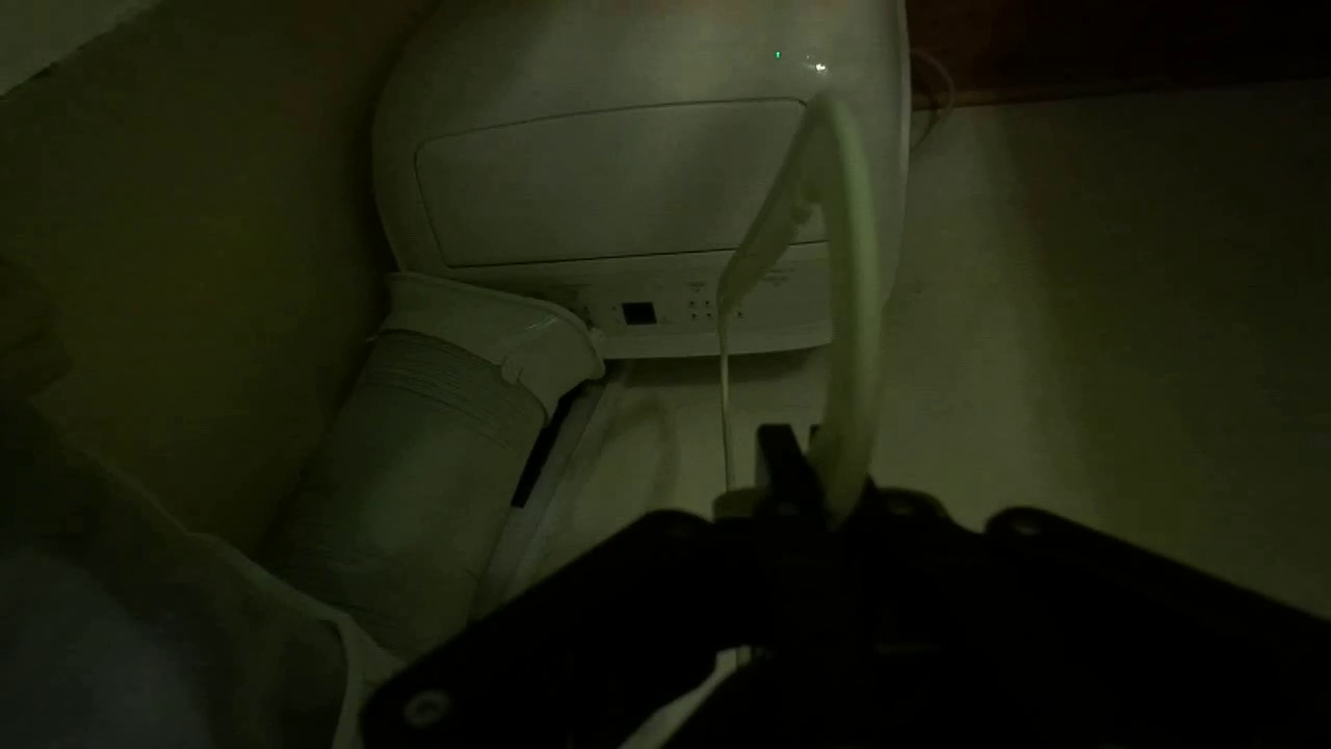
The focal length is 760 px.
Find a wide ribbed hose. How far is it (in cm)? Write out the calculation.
Position in the image: (415, 448)
Edges: (322, 445), (497, 536)
Apparent span = √((497 - 322)² + (536 - 445)²) = 197 px
Physical span ≈ 14.9 cm
Distance from the camera = focal length × physical span / apparent span = 760 × 14.9 / 197 = 57.5 cm
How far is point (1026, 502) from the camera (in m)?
0.60
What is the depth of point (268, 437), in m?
0.57
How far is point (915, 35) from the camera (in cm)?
103.6
